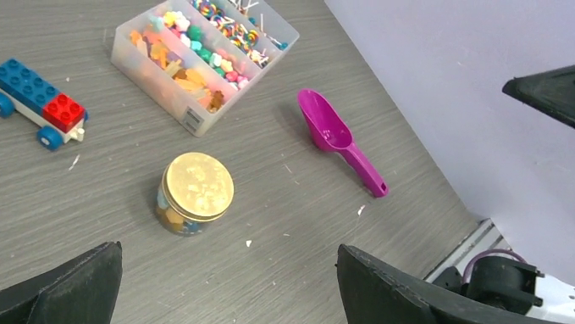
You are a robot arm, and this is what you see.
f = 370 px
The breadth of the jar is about 10.1 cm.
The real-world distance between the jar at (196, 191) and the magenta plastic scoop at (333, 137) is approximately 31.5 cm.
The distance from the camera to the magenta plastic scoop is 62.4 cm.
